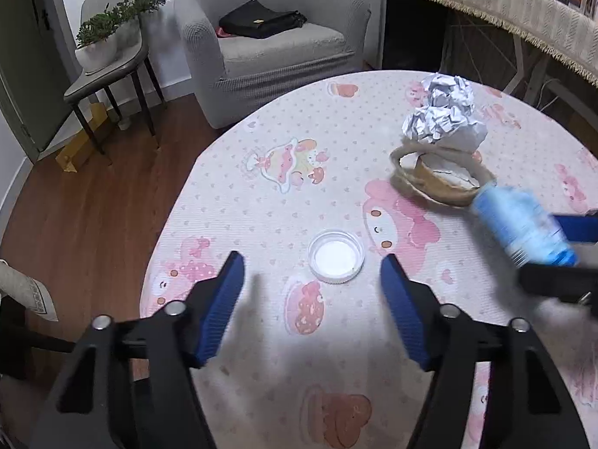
**Would you need to subtract from the pack's x-coordinate to reach the centre's x?**
yes

**Which side of the pack would you tap to send it toward the middle of the picture, left or right?**
right

